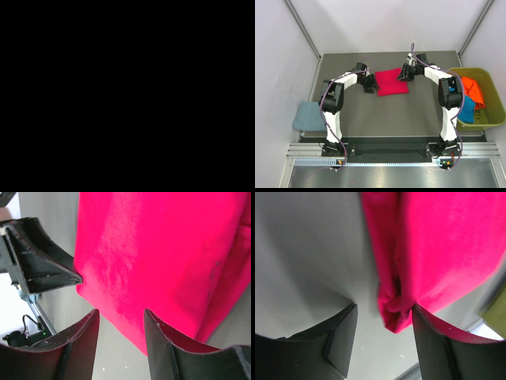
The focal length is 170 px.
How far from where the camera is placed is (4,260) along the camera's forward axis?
0.746 feet

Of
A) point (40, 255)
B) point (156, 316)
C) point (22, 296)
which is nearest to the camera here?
point (156, 316)

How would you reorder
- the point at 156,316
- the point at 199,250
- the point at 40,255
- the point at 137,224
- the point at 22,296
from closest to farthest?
the point at 156,316 → the point at 199,250 → the point at 137,224 → the point at 40,255 → the point at 22,296

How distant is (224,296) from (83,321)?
0.391 feet

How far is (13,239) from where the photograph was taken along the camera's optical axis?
21.1cm

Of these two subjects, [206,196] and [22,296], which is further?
[22,296]

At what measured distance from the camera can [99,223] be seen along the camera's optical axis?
0.217m

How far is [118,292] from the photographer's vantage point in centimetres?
21.1

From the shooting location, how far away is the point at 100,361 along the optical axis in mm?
356

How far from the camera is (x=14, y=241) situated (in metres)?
0.213

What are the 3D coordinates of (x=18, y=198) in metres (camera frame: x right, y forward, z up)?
(-0.350, 0.541, 0.289)

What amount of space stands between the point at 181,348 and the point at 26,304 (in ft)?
3.100

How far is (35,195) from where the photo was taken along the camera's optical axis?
429mm

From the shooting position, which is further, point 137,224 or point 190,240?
point 137,224

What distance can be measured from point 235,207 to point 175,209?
0.048 meters

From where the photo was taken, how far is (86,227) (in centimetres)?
23.3

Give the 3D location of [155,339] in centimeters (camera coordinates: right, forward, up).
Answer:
(1.8, 9.4, -3.1)

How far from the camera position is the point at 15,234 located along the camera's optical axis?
208 mm

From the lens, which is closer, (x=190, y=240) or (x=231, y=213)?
(x=231, y=213)

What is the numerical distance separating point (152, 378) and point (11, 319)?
3.167 feet

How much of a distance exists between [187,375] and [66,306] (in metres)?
0.415

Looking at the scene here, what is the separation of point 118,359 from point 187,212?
26.2 centimetres

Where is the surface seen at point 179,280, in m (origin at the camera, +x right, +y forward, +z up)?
(0.052, 0.156, 0.005)
